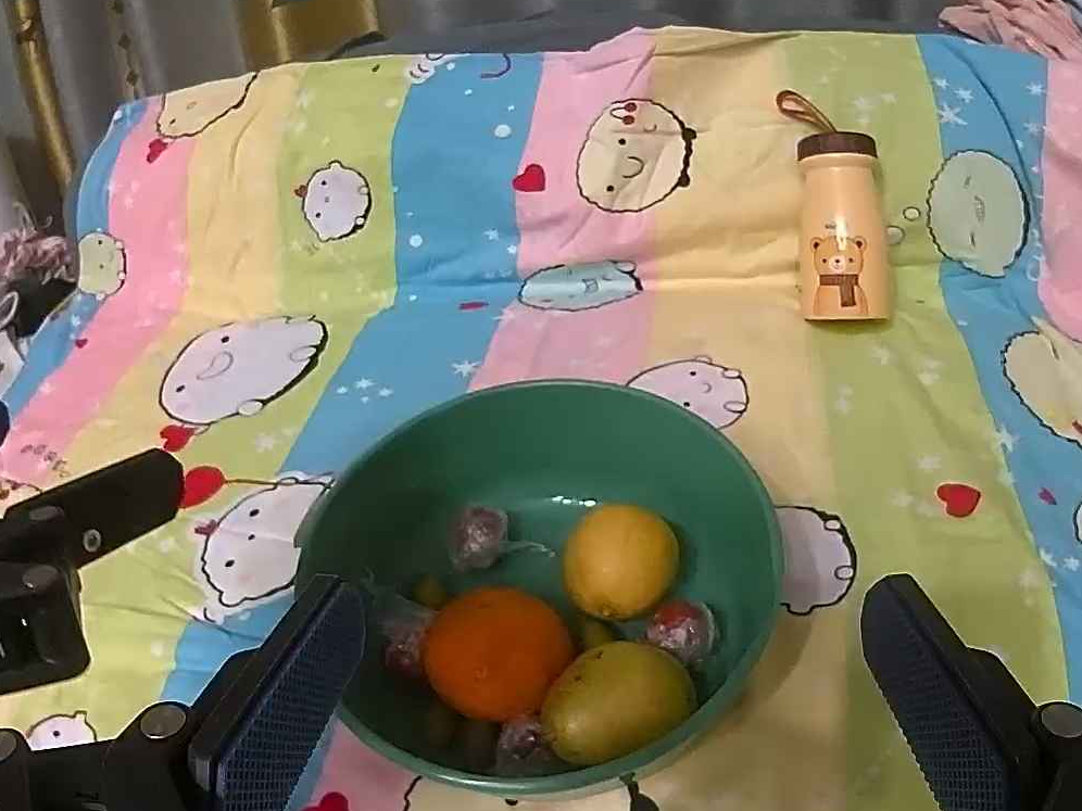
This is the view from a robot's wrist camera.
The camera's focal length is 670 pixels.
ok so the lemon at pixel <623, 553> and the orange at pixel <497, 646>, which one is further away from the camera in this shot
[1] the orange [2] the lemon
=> [2] the lemon
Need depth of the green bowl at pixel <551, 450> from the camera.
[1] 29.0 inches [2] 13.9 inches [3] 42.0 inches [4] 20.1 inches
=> [2] 13.9 inches
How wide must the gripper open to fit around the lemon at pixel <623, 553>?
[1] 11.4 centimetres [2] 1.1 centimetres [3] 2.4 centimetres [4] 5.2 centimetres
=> [4] 5.2 centimetres
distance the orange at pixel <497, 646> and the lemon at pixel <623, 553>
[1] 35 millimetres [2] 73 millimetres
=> [2] 73 millimetres
